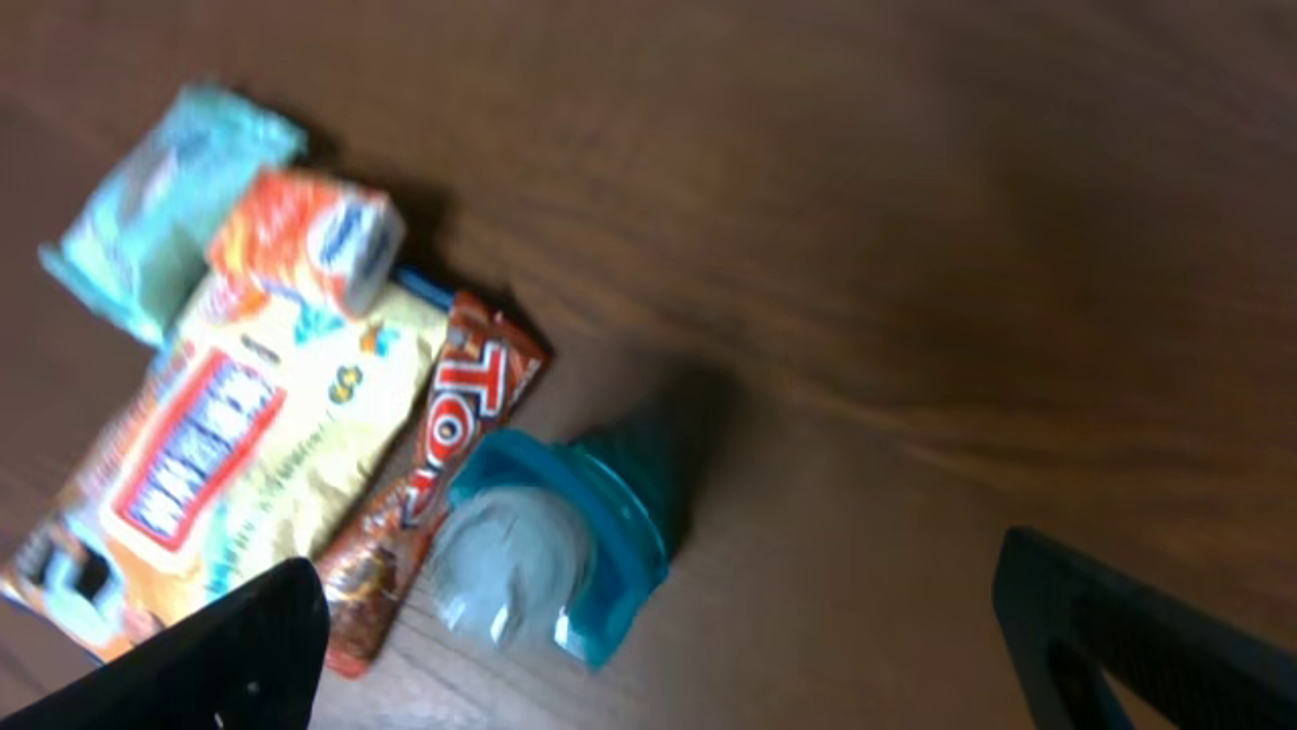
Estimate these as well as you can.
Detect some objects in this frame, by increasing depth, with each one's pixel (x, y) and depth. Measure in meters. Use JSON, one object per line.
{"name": "orange wrapped candy", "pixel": [315, 240], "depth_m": 0.279}
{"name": "brown candy stick wrapper", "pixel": [485, 363], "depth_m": 0.296}
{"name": "light blue candy packet", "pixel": [134, 252], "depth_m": 0.302}

